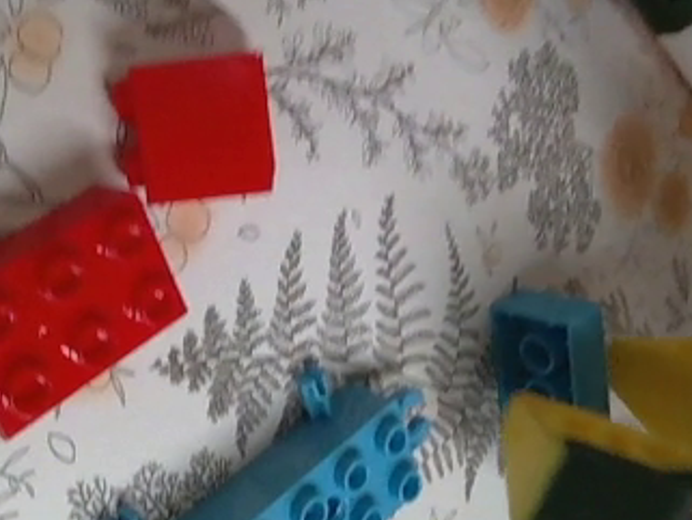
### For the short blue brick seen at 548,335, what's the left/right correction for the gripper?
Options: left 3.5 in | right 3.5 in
right 3.5 in

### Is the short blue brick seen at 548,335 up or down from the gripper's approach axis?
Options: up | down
down

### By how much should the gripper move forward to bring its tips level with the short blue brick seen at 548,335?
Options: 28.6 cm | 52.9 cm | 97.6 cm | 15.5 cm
15.5 cm

